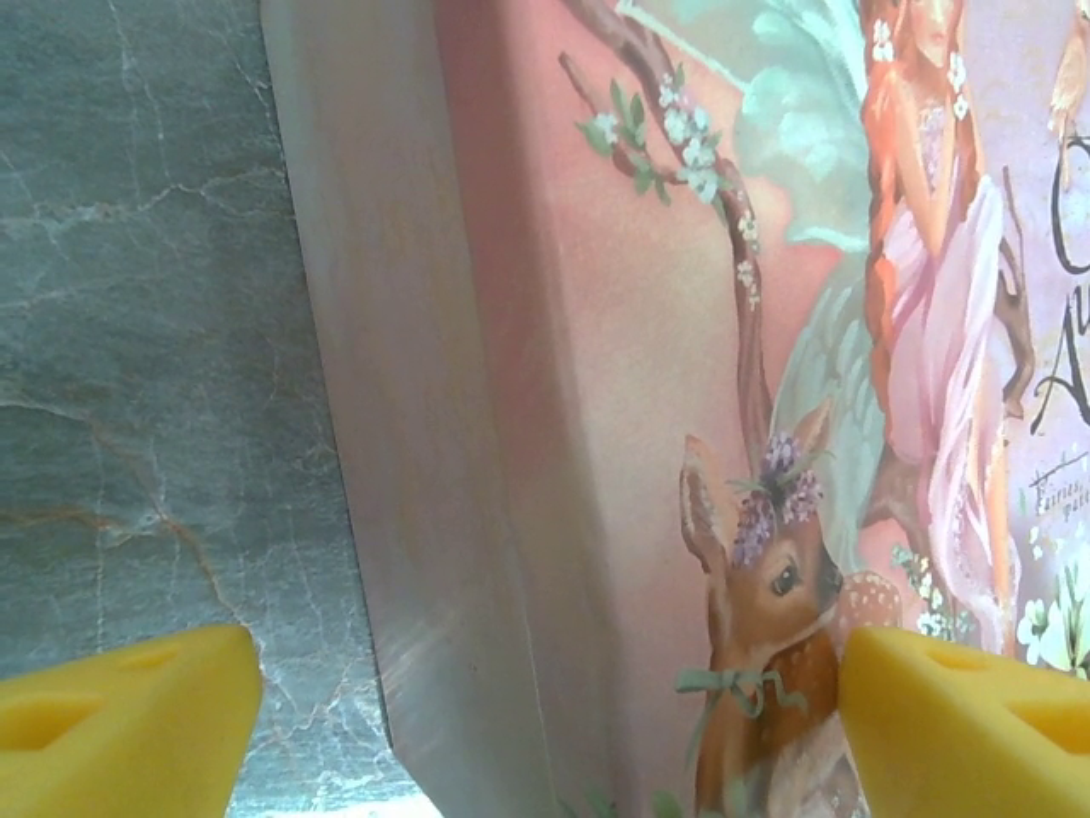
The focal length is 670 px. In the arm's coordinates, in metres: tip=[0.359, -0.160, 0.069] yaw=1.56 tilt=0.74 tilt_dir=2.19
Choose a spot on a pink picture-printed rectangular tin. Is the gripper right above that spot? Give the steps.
Pink picture-printed rectangular tin: at (780, 230)
Spot straight below the gripper: (545, 658)
Offset right in the image: about 0.017 m
Offset up in the image: about 0.056 m
Image right, in the arm's axes = (cos(yaw), sin(yaw)) = (cos(1.56), sin(1.56)) = (0.011, 1.000)
Image up, in the arm's axes = (-sin(yaw), cos(yaw)) = (-1.000, 0.011)
Move = offset right * image right + offset up * image up = 0.017 * (0.011, 1.000) + 0.056 * (-1.000, 0.011) = (-0.056, 0.018) m
New position = tip + move = (0.359, -0.160) + (-0.056, 0.018) = (0.303, -0.142) m
Length of the move = sqrt((-0.056)^2 + 0.018^2) = 0.059 m
Lined up (within 0.02 m)? 0.059 >= 0.02, so no
